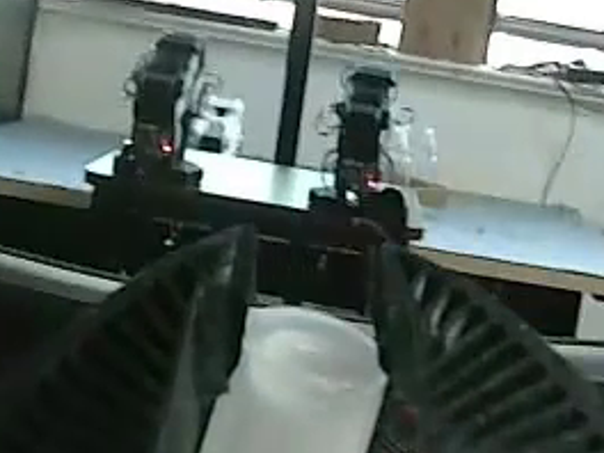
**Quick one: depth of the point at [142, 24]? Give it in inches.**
around 86.5 inches

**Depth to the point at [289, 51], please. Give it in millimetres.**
around 1498 millimetres

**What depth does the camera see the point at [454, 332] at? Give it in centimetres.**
around 11.3 centimetres

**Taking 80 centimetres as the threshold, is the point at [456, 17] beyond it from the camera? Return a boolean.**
true

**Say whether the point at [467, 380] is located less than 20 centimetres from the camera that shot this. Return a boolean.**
true

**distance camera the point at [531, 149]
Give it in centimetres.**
around 211.9 centimetres

